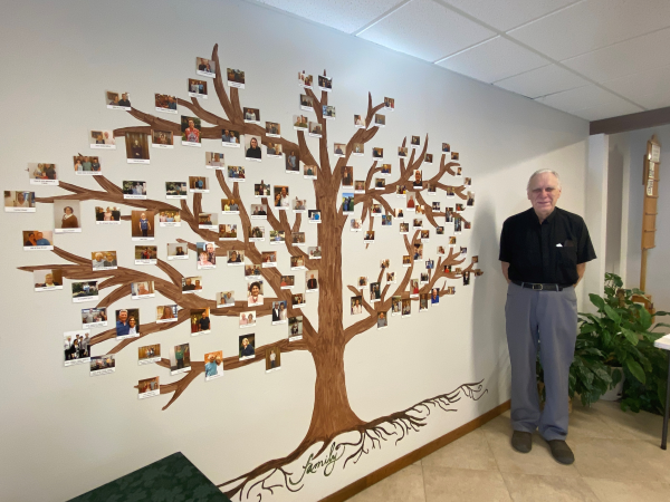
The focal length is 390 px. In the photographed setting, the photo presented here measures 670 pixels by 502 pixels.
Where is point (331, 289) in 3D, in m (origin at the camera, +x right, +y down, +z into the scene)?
(-0.02, 0.19, 1.92)

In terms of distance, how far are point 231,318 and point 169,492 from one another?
0.64 meters

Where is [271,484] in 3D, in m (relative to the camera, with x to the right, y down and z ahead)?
(-0.29, 1.06, 1.75)

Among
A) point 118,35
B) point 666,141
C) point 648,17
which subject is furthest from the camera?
point 666,141

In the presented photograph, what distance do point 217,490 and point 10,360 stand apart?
76cm

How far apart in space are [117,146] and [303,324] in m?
1.05

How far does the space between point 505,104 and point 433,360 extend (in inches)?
72.8

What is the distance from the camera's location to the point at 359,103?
6.46 feet

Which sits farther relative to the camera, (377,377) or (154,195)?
(377,377)

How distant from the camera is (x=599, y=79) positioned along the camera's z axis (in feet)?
8.26

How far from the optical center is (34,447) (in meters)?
1.23

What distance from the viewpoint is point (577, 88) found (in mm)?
2668

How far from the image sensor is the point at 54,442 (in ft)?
4.14

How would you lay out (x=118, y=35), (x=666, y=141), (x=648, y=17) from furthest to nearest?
(x=666, y=141)
(x=648, y=17)
(x=118, y=35)

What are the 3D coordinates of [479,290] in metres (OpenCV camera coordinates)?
(1.02, 0.28, 2.71)

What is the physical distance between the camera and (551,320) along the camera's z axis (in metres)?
2.45

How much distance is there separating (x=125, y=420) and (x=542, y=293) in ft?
7.79

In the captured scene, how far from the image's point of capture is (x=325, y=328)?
1.91 meters

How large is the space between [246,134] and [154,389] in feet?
3.51

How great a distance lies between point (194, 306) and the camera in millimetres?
1529

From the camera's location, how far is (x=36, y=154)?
1.21 metres

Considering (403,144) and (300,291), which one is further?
(403,144)
